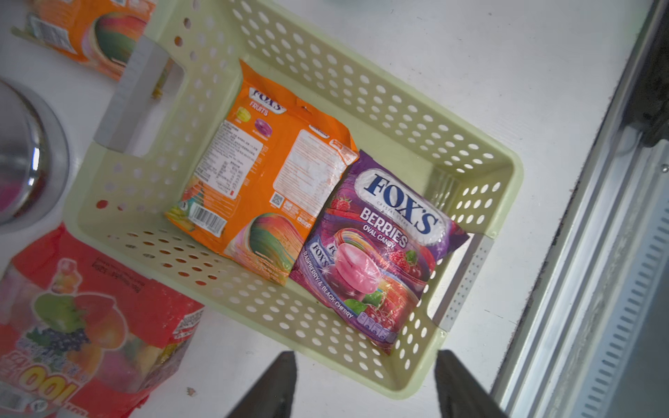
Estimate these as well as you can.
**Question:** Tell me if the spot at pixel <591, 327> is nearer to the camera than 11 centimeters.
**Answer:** No.

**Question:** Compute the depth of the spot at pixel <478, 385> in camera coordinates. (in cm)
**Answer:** 6.9 centimeters or so.

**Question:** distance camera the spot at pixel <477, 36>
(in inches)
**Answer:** Roughly 10.5 inches from the viewpoint.

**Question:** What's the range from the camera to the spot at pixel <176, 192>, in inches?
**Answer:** About 9.2 inches.

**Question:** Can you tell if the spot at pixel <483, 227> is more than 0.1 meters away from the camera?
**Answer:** Yes.

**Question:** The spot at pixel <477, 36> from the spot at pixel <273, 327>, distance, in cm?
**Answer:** I get 35.2 centimeters.

